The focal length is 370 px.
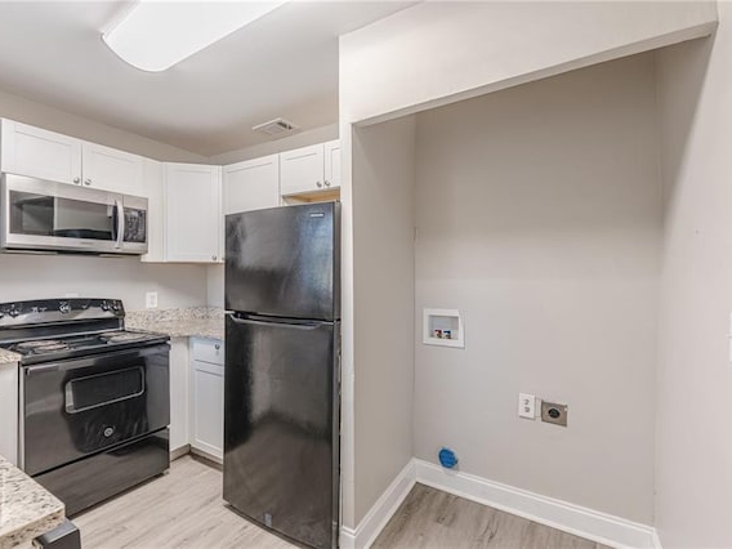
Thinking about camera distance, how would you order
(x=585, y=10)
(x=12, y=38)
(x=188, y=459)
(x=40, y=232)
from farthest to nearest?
1. (x=188, y=459)
2. (x=40, y=232)
3. (x=12, y=38)
4. (x=585, y=10)

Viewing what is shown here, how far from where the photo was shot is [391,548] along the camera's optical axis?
1751 millimetres

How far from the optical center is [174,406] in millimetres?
2414

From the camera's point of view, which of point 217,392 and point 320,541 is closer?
point 320,541

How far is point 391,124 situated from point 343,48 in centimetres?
46

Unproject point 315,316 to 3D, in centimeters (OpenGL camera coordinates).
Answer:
(-24, -19, -170)

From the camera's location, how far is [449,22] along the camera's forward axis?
4.75 feet

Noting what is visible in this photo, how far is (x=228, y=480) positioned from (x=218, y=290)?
1688 millimetres

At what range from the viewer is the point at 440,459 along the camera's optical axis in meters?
2.22

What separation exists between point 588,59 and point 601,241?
0.91 metres

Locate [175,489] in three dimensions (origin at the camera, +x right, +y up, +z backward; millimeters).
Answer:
(-1144, -1289, -2172)

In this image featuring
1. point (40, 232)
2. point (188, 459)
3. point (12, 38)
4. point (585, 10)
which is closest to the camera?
point (585, 10)

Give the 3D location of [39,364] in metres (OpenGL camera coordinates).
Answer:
(-1.64, -0.45, -1.80)

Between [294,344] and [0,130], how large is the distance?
6.42ft

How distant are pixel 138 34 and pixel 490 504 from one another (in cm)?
288

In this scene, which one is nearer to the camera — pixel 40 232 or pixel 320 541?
pixel 320 541

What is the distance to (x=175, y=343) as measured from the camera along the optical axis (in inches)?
95.8

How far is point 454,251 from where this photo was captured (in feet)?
7.22

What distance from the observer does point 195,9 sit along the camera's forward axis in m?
1.37

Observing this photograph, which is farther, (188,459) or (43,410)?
(188,459)

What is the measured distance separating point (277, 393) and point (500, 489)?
1.35 meters

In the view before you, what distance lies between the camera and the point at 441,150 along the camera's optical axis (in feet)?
7.37

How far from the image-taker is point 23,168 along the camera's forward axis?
198cm
